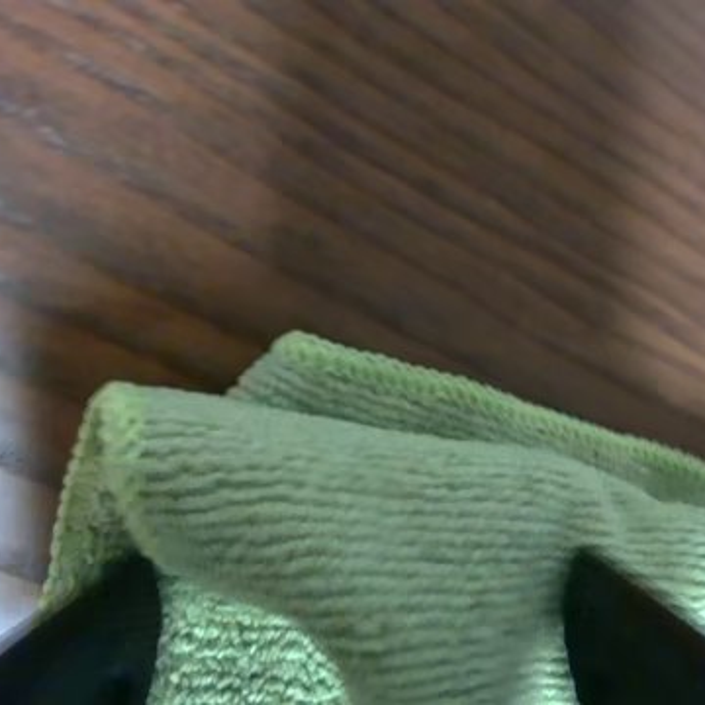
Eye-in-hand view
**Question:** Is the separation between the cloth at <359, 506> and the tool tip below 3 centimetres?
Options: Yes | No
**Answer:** Yes

